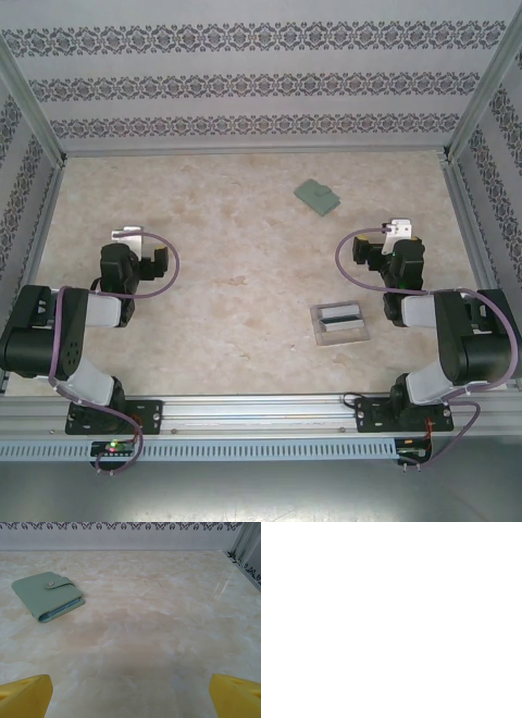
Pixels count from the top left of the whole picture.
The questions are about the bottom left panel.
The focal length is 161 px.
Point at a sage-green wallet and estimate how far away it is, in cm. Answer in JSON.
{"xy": [47, 595], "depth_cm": 24.6}
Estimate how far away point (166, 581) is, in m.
0.305
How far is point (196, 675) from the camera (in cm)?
18.1
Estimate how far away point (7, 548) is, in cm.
40.0
